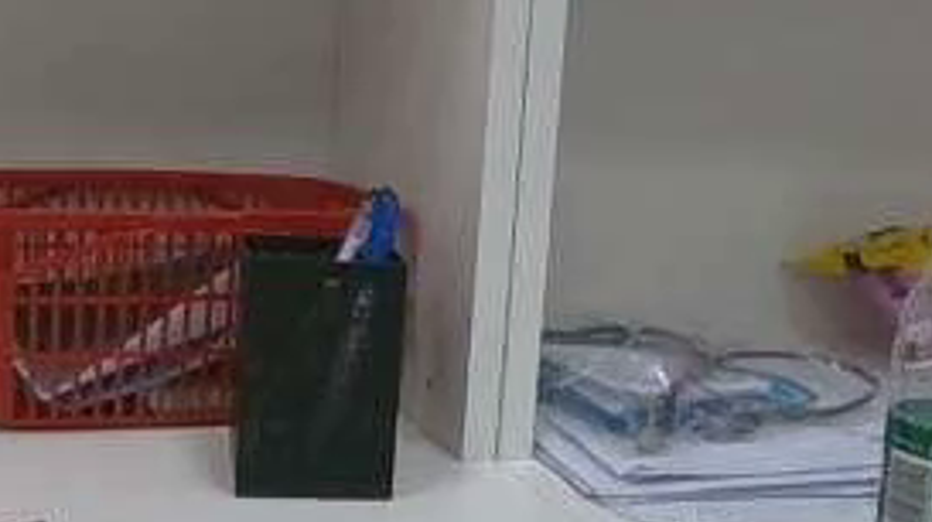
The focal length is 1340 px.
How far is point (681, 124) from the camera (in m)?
0.94
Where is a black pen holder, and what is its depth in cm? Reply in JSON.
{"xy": [322, 322], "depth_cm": 58.6}
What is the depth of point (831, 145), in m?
0.97
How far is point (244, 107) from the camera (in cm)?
84.5
